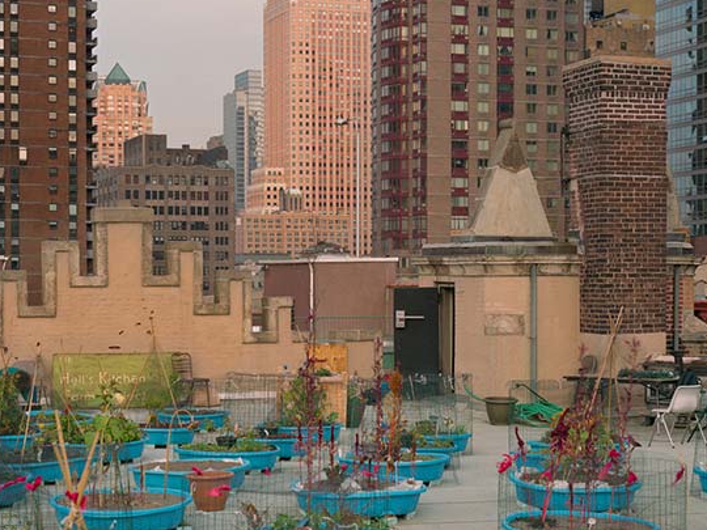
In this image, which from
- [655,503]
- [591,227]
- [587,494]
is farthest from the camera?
[591,227]

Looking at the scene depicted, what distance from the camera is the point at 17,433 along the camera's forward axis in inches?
851

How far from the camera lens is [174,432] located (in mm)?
24089

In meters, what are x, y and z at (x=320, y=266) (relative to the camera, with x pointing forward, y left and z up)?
(40.02, 1.02, -0.04)

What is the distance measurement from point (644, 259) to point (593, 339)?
207cm

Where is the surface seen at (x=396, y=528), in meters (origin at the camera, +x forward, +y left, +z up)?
(16.31, -0.52, -3.25)

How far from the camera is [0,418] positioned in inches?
844

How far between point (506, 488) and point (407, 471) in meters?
1.48

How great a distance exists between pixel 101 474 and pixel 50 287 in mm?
14645

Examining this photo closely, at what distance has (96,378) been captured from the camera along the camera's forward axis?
100 feet

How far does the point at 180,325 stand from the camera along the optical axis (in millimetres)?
31829

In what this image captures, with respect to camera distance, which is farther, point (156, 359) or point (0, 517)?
point (156, 359)

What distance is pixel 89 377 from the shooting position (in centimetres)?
3065

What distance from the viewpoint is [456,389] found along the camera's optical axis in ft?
97.3

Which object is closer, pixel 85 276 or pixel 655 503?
pixel 655 503

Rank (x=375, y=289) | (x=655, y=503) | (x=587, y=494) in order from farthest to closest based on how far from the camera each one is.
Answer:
(x=375, y=289) > (x=655, y=503) > (x=587, y=494)

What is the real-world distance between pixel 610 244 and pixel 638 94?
330cm

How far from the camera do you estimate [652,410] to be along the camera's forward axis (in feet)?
86.9

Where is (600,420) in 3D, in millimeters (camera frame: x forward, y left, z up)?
(16991, -3149, -1992)

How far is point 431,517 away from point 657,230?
1399cm

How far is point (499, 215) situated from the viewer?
3032cm

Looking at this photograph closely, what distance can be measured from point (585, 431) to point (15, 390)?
11230 mm
